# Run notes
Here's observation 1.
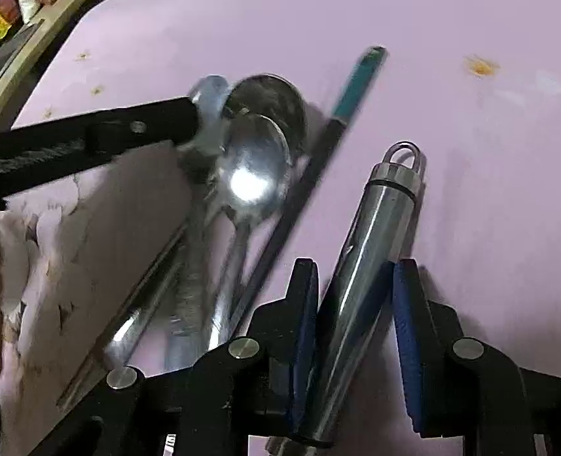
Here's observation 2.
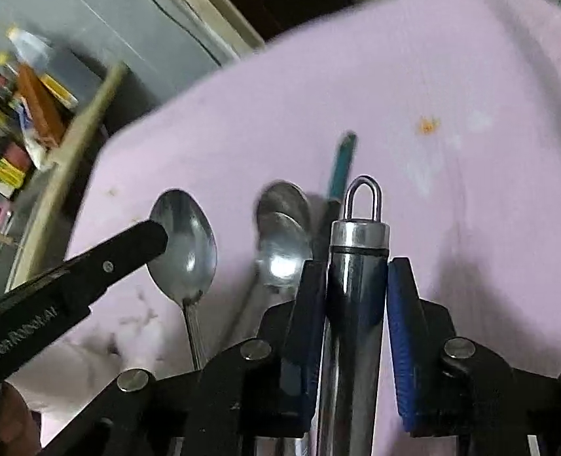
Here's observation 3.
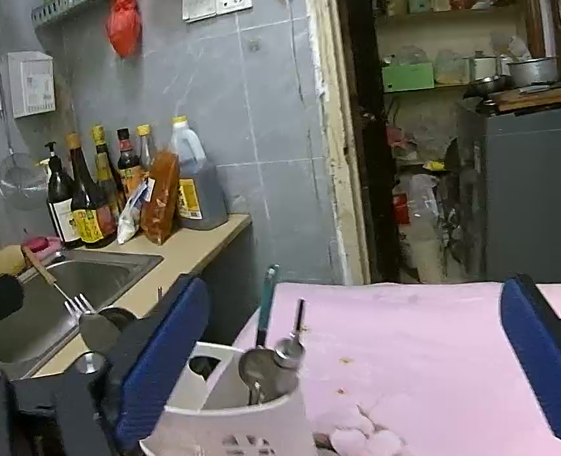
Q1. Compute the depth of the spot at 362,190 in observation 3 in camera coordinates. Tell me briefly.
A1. Roughly 91.3 cm.

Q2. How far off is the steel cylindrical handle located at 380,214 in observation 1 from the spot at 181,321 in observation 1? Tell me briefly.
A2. Roughly 8.8 cm in a straight line.

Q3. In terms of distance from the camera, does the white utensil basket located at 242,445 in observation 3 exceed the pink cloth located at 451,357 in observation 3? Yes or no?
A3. no

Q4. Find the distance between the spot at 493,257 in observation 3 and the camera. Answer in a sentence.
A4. The depth is 113.6 cm.

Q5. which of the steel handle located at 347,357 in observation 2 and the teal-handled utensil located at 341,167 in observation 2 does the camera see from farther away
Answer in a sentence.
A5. The teal-handled utensil is farther.

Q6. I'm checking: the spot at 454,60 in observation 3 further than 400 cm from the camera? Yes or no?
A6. no

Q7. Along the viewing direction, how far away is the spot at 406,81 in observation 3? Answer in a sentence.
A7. Its depth is about 172.8 cm.

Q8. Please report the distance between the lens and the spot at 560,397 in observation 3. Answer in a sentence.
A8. The camera is 6.6 cm from the spot at 560,397 in observation 3.

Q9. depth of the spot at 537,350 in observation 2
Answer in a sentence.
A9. That's 12.0 cm.

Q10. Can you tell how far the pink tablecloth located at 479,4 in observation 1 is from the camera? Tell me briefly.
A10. Around 15.8 cm.

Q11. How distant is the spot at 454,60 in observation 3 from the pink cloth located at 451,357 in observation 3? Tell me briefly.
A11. Looks like 177.7 cm.

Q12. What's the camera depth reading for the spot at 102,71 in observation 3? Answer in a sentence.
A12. The spot at 102,71 in observation 3 sits about 93.4 cm away.

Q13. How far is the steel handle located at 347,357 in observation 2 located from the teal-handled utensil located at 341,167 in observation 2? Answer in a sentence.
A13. My estimate is 13.3 cm.

